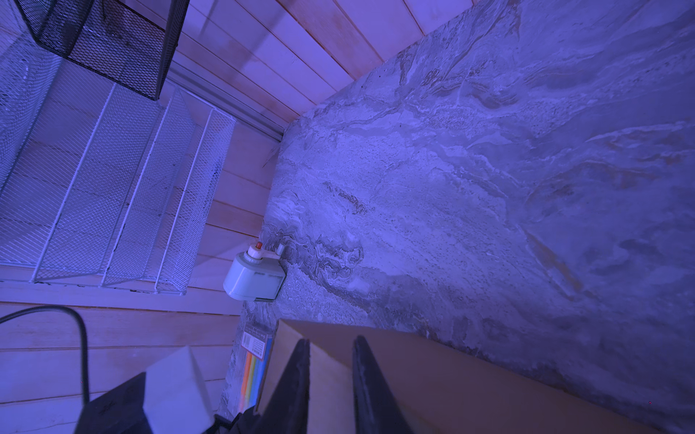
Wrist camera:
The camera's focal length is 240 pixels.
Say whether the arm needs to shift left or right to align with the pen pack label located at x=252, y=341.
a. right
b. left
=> b. left
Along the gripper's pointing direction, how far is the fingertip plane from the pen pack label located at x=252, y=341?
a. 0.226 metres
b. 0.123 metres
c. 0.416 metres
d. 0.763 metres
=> a. 0.226 metres
